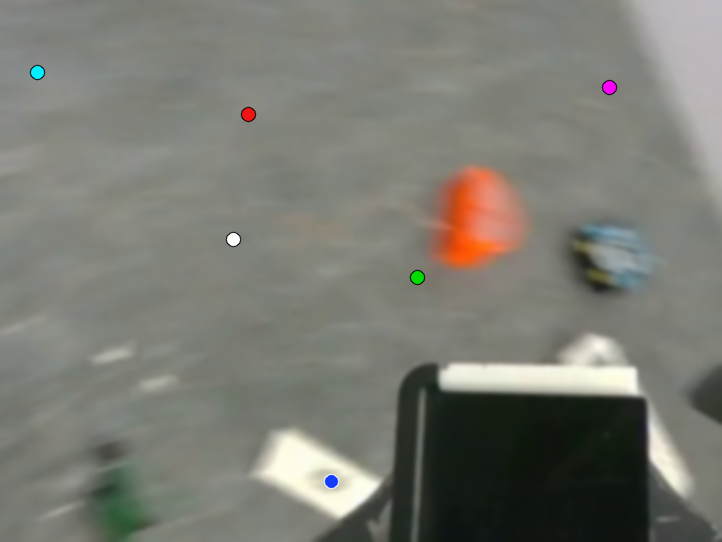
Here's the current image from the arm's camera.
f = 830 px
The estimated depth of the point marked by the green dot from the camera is 544 mm.
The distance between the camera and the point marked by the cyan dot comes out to 472 mm.
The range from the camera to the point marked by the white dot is 488 mm.
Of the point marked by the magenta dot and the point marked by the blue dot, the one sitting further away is the point marked by the magenta dot.
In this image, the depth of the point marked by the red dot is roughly 529 mm.
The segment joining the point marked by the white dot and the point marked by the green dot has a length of 121 mm.
